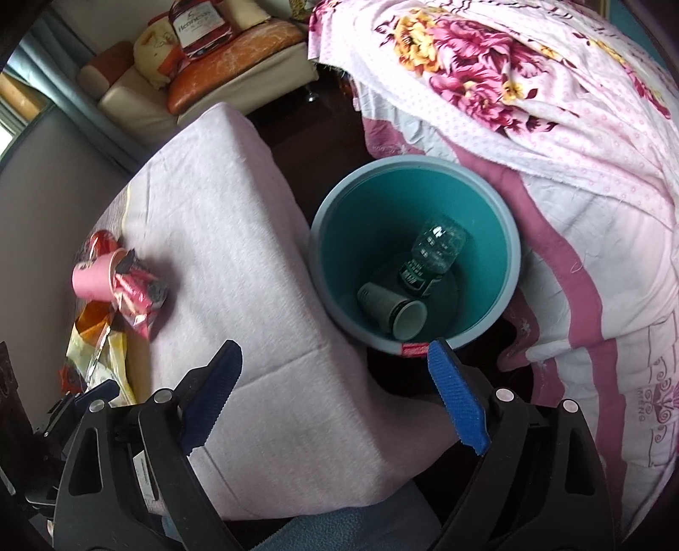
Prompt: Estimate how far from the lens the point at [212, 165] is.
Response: 31 centimetres

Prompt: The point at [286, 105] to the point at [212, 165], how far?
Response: 106 centimetres

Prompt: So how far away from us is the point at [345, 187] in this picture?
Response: 30 centimetres

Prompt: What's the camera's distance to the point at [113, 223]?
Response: 37 centimetres

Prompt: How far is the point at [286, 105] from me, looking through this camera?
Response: 111 centimetres

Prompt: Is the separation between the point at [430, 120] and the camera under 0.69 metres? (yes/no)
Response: yes

